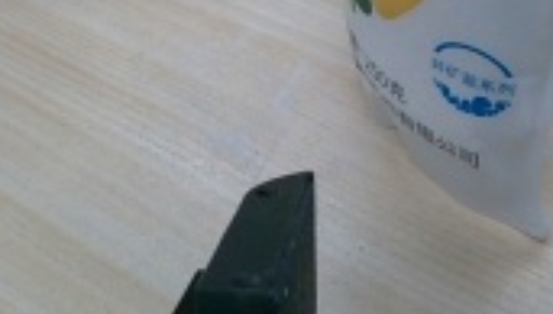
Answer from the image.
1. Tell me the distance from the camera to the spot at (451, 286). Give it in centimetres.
15.3
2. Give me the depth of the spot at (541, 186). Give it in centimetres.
16.6
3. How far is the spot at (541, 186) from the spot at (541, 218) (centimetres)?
1.2
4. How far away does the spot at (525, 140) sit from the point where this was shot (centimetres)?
13.7
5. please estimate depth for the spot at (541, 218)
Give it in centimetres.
15.7
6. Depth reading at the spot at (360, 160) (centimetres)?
17.9
